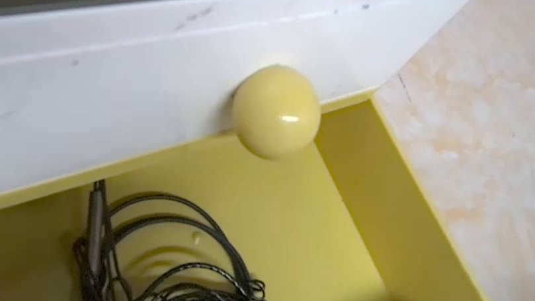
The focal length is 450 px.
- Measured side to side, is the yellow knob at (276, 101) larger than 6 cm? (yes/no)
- No
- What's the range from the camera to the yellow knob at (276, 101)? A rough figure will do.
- Approximately 13 cm
